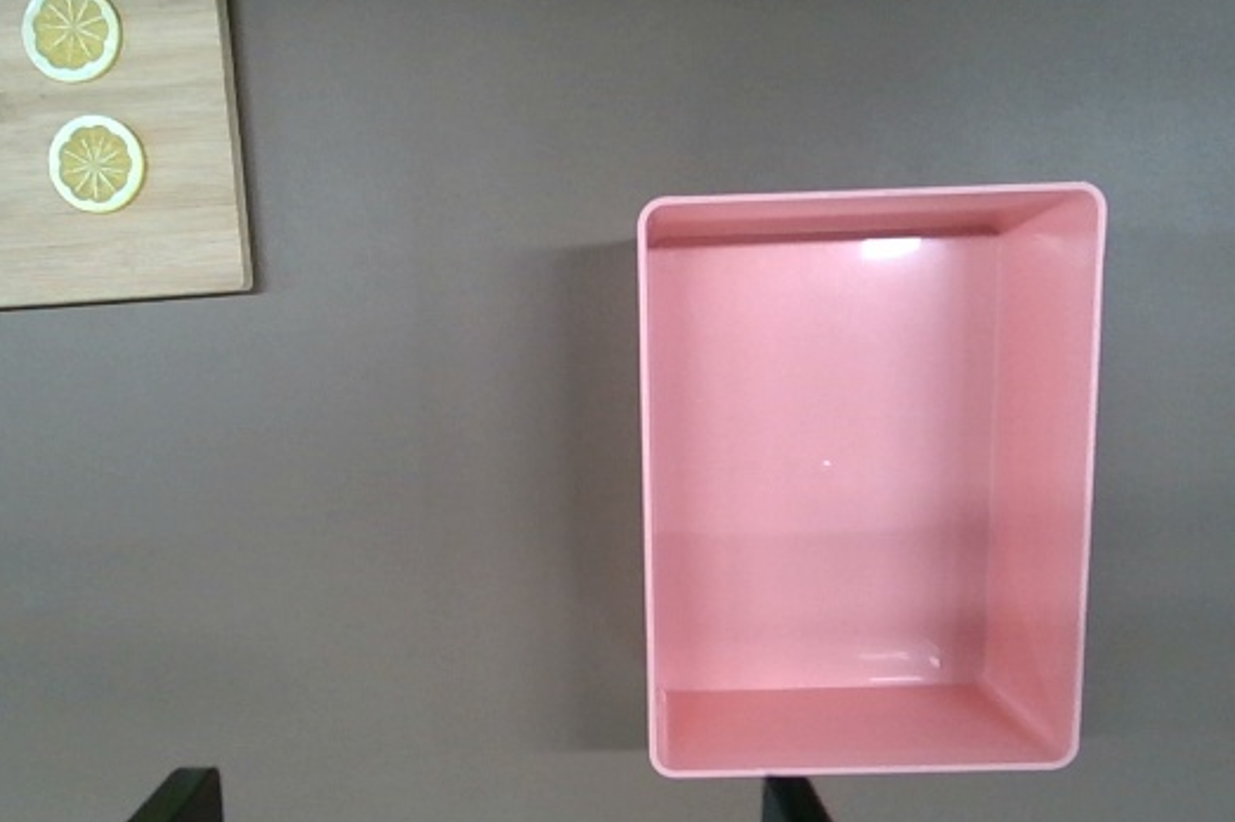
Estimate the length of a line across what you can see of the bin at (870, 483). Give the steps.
Real size ≈ 25.7 cm
Opposite edges: (642, 486), (1091, 477)
Size in the image = √((1091 − 642)² + (486 − 477)²) = 449 px
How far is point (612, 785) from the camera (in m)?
0.628
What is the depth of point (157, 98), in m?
0.562
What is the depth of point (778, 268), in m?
0.574
